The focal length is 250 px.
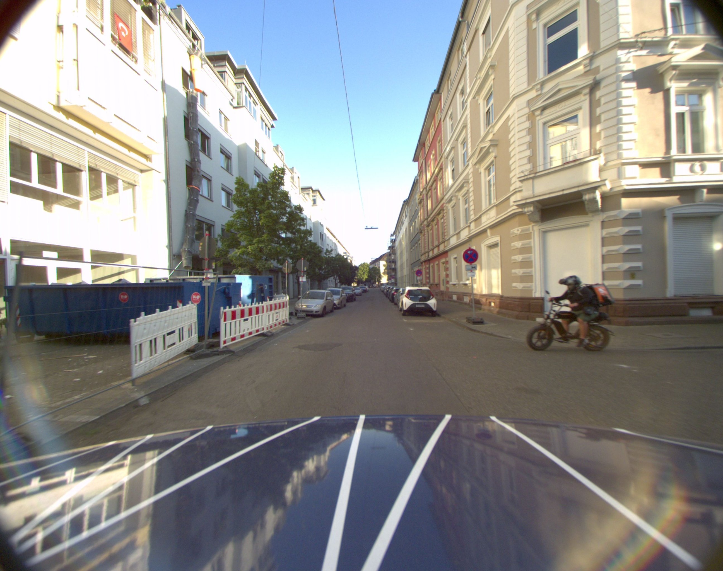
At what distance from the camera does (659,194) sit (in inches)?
299

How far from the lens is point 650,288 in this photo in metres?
7.69

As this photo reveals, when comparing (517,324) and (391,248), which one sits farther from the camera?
(391,248)

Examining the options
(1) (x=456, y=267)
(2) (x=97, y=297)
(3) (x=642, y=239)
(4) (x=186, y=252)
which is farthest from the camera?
(1) (x=456, y=267)

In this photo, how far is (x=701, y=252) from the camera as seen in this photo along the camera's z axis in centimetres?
785

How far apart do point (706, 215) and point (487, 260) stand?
6672 mm

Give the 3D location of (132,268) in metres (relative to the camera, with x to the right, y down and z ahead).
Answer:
(-11.31, -0.99, 12.46)

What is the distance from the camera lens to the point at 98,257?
12.9 m

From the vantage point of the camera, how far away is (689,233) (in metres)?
7.85

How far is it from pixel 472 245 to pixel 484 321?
20.5ft

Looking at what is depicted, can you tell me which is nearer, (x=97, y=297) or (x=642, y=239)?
(x=97, y=297)

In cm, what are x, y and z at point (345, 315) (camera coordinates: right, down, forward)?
(-99, 159, 1470)

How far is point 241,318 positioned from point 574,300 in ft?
26.7

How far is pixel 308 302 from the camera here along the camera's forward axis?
44.9ft

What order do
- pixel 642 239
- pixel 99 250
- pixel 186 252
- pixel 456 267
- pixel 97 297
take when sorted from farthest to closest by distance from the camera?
pixel 456 267
pixel 186 252
pixel 99 250
pixel 642 239
pixel 97 297

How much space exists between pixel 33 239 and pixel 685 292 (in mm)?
21615

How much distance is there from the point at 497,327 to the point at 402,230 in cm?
4737

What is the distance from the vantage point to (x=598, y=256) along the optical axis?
808 cm

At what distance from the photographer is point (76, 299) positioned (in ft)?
23.4

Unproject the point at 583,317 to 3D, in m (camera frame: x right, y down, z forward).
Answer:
(4.69, 0.62, 5.40)

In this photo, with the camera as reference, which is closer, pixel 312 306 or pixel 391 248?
pixel 312 306

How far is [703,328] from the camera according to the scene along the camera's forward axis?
24.4 feet

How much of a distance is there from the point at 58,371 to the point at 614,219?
14914 mm
